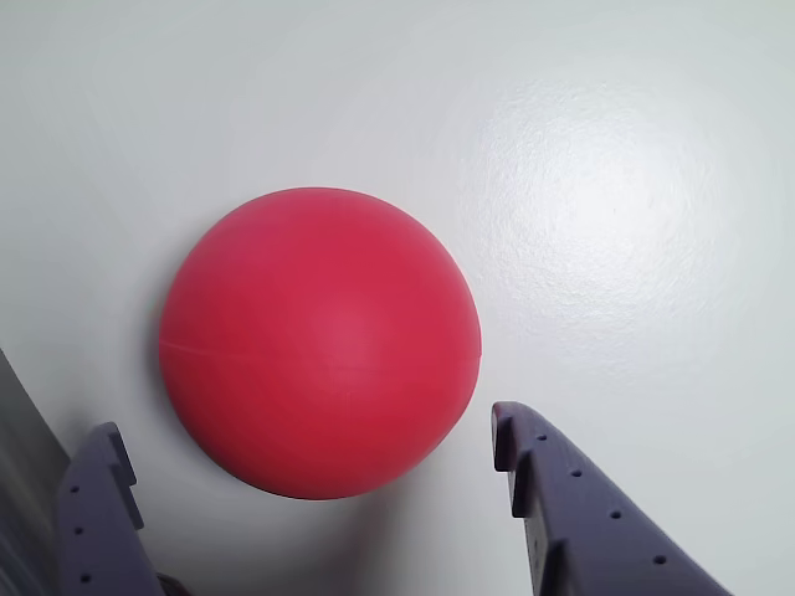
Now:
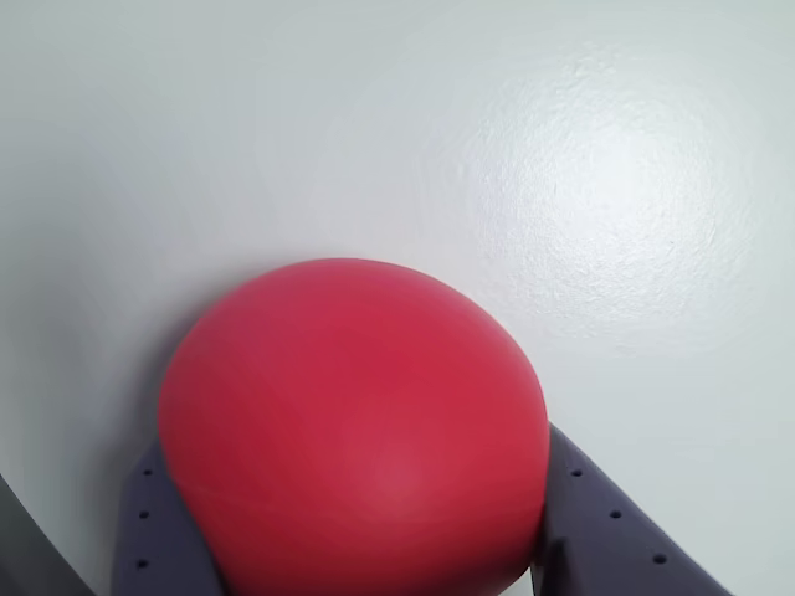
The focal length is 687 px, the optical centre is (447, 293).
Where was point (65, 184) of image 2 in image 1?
[113, 171]
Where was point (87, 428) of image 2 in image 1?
[126, 378]
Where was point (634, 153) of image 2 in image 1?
[584, 140]
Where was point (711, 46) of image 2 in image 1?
[651, 51]
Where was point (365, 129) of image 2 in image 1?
[366, 125]
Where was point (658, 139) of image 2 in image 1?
[605, 129]
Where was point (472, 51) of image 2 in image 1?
[451, 62]
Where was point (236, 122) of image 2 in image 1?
[261, 120]
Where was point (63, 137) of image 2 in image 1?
[112, 132]
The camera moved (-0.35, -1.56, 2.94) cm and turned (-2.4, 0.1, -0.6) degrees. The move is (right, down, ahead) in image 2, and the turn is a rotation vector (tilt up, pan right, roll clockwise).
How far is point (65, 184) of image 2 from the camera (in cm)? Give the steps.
Same point in image 1: (113, 171)
Lens distortion: too large to triangulate
Estimated depth ~ 12.6 cm
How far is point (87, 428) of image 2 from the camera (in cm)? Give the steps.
Same point in image 1: (126, 378)
Lens distortion: too large to triangulate
Estimated depth ~ 12.9 cm
